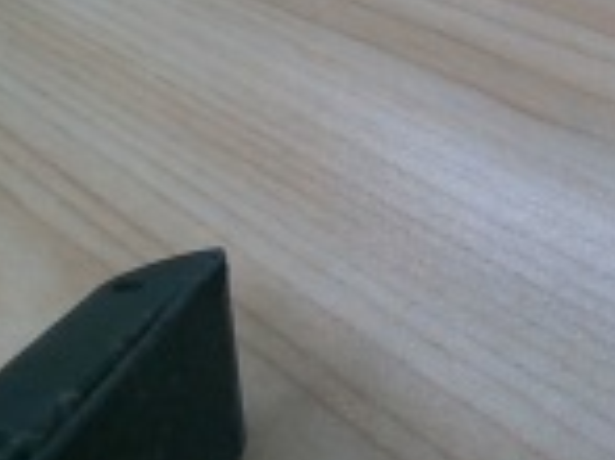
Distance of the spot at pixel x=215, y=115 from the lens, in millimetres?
Approximately 128 millimetres
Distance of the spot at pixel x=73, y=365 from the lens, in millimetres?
Approximately 71 millimetres
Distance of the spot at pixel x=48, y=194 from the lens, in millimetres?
Approximately 127 millimetres
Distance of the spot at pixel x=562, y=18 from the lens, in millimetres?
Approximately 124 millimetres
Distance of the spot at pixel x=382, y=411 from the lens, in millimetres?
Approximately 103 millimetres
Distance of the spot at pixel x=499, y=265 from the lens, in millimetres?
Approximately 108 millimetres
